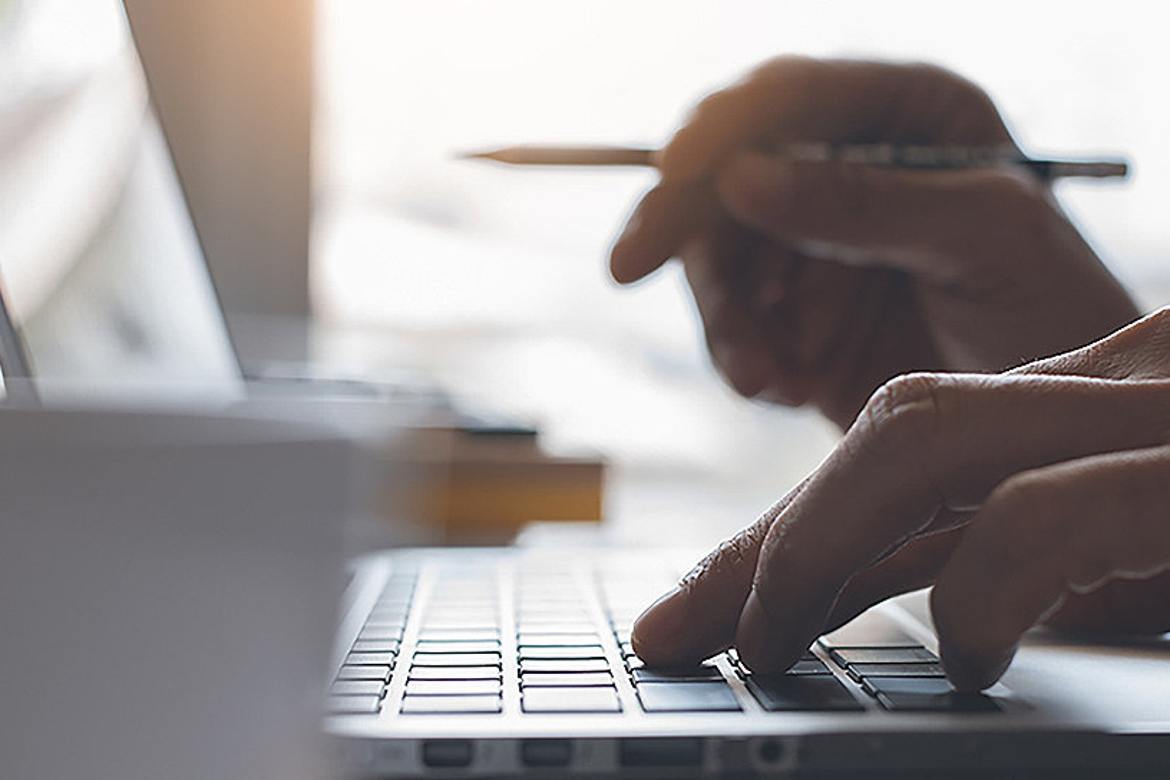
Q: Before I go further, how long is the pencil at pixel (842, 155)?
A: roughly 160 millimeters
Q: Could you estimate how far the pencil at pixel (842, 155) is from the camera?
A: roughly 367 millimeters
